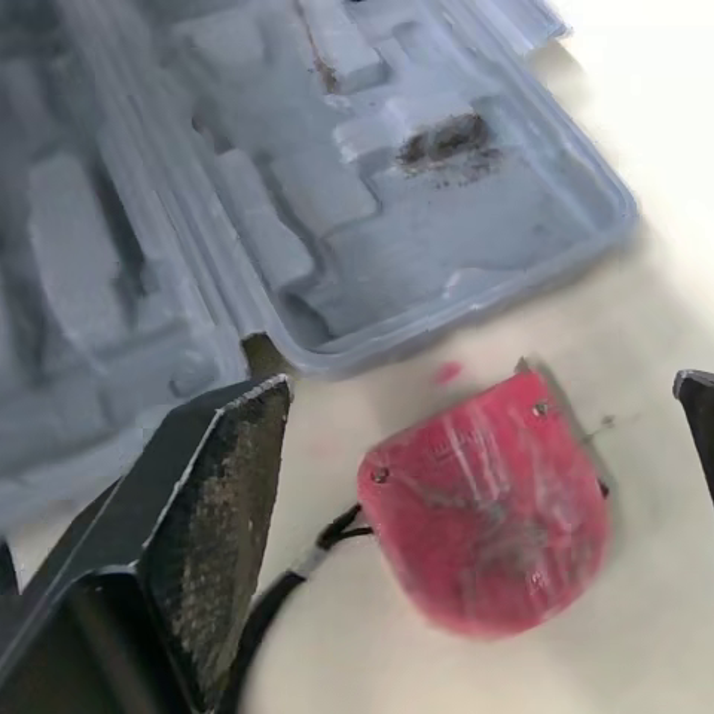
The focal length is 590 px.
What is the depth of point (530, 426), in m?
0.158
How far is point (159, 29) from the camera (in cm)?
21.7
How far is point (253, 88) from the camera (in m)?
0.213
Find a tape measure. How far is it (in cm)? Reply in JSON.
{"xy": [494, 506], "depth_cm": 15.0}
